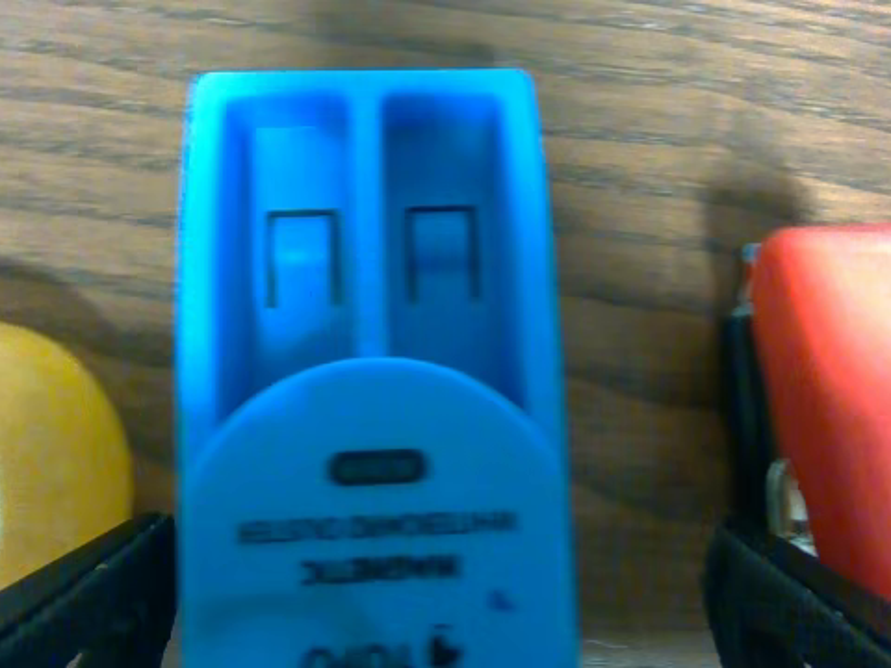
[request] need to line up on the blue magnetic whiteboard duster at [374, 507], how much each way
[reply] Left by 0.007 m and up by 0.019 m
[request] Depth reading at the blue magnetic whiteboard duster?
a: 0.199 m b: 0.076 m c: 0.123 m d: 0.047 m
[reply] b
